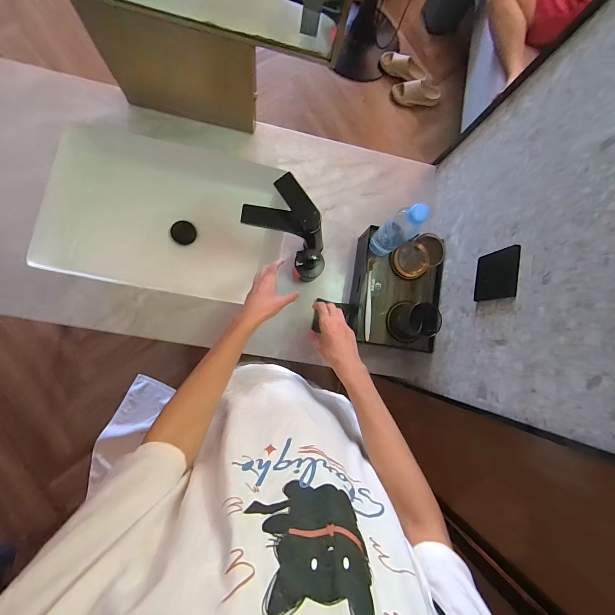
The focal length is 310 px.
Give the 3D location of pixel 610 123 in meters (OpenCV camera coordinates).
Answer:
(0.384, -0.233, 0.391)

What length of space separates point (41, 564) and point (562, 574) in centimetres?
76.6

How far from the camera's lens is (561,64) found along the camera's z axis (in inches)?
19.11

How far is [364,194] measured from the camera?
2.610ft

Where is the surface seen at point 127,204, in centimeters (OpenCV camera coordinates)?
(-46.5, -26.5, 79.5)

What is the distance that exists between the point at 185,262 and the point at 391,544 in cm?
78.7

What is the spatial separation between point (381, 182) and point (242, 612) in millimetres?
833

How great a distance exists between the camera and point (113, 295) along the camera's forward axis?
2.268 feet

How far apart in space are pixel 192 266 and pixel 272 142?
392mm

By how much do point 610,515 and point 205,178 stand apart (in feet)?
3.394

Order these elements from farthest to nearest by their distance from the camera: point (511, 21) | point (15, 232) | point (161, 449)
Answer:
point (511, 21)
point (15, 232)
point (161, 449)

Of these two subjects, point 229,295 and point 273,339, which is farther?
point 229,295

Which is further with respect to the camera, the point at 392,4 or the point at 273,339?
the point at 392,4

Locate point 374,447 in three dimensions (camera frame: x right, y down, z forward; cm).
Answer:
(10.1, 20.9, 46.1)

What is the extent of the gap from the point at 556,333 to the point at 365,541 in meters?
0.352

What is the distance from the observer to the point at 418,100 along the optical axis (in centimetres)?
178.6

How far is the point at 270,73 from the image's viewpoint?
5.406ft

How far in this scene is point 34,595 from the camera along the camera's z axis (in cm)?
19.8

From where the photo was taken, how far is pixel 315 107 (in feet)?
5.774

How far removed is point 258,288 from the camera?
1.974ft

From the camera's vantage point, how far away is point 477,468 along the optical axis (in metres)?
0.583

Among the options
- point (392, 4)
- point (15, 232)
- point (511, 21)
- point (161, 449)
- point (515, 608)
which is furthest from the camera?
point (392, 4)

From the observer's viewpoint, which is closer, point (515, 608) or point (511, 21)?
point (515, 608)
